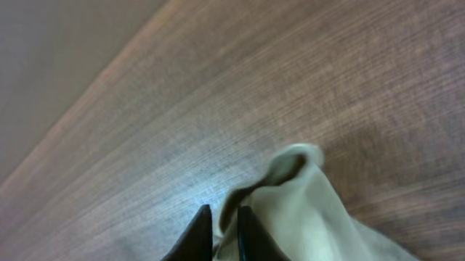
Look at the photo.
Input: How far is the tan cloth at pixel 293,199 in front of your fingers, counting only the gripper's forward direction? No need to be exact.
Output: About 1in
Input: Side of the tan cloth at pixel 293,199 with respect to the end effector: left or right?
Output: Right
